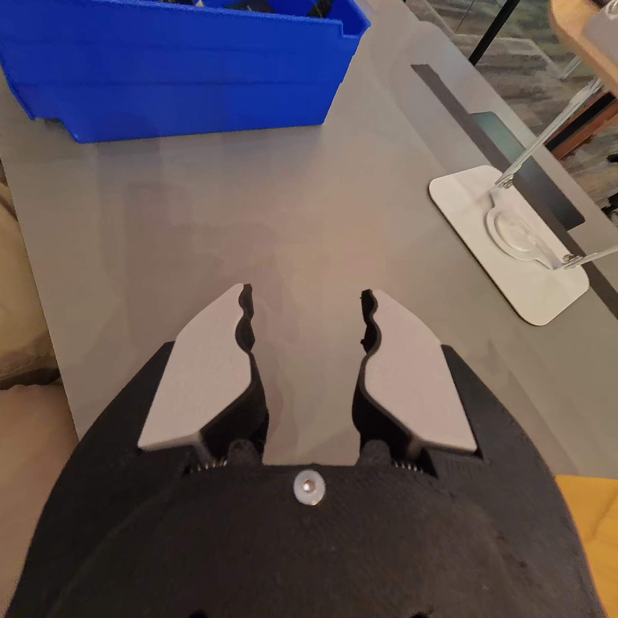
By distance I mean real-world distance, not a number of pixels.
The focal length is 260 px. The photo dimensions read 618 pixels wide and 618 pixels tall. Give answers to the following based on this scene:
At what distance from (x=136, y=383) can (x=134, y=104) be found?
0.878ft

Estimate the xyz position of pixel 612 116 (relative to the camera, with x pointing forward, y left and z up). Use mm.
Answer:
(1710, -2001, 1268)

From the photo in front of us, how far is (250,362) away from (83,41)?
0.255 meters

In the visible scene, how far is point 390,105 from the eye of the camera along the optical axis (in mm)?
396

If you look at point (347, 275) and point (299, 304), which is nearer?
point (299, 304)

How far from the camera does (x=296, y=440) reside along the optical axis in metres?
0.194

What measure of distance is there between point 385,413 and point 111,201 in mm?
273

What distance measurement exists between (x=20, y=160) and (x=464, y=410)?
35.0cm

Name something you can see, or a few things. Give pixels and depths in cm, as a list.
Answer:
- blue bin (173, 70): 21.2 cm
- bare table (301, 207): 27.7 cm

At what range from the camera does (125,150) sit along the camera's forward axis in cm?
24.5

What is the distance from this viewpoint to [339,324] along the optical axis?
23.8 cm

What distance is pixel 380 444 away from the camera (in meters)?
0.060

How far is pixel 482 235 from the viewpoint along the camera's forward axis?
0.334m

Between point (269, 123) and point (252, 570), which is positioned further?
point (269, 123)

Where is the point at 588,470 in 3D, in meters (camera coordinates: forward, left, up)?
(0.251, -0.271, -0.156)

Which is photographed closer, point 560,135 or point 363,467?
point 363,467

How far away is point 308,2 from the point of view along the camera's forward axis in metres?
0.293

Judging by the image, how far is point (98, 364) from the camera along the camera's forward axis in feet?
0.583
